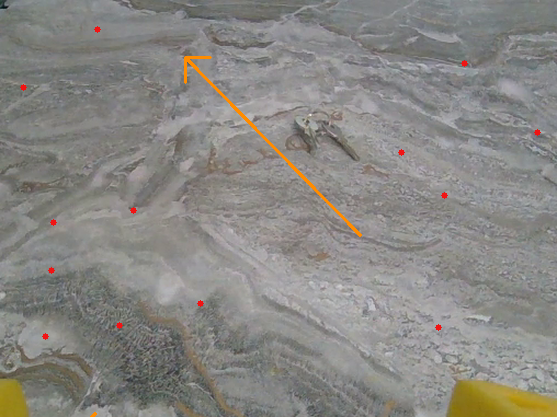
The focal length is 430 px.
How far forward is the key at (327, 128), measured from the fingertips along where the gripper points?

The key at (327, 128): 17.7 centimetres.

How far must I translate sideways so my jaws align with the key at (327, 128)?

Just about 5.2 centimetres to the right.

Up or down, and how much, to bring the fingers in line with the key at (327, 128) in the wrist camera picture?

Should be 2.6 centimetres up.

